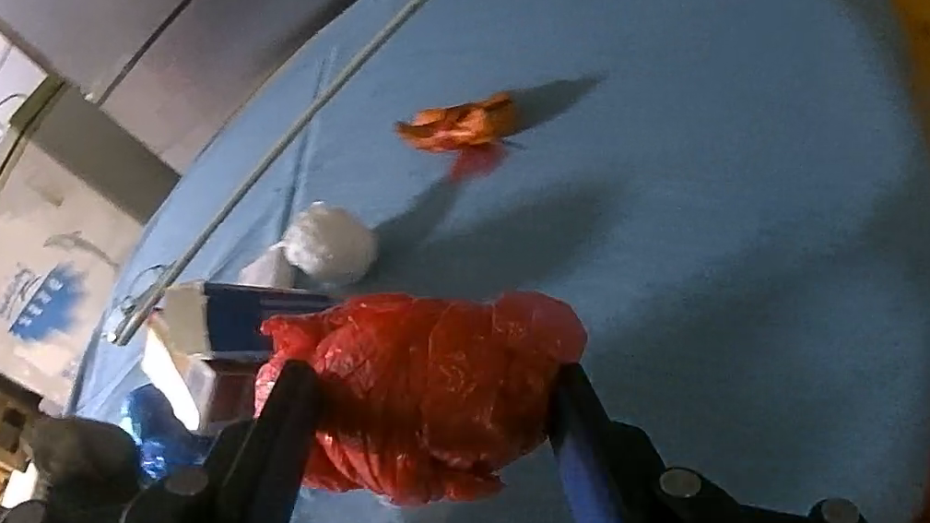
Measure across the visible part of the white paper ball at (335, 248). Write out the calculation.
Physical span ≈ 5.6 cm
Edges: (293, 220), (368, 270)
Apparent span = √((368 − 293)² + (270 − 220)²) = 90 px
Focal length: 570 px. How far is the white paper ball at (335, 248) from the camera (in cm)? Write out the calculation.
Depth = focal length × physical span / apparent span = 570 × 5.6 / 90 = 35.5 cm
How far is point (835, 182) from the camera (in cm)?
17.8
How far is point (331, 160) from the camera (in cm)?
47.7
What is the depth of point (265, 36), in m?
0.83
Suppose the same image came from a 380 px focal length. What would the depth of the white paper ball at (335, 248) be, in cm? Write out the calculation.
Depth = focal length × physical span / apparent span = 380 × 5.6 / 90 = 23.6 cm
